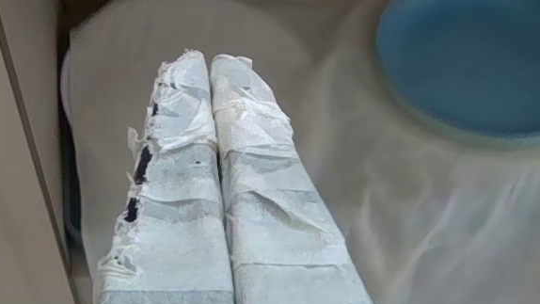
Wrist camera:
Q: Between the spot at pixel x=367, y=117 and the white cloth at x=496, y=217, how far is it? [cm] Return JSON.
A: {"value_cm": 14}
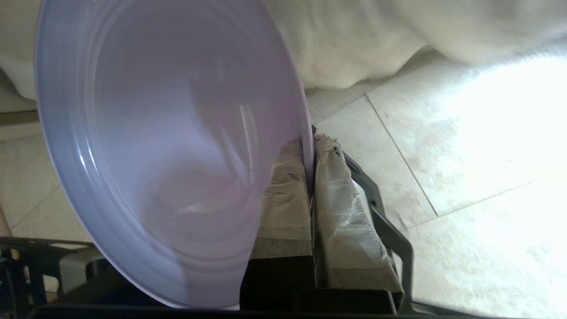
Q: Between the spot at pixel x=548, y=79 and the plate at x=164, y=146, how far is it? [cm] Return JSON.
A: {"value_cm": 67}
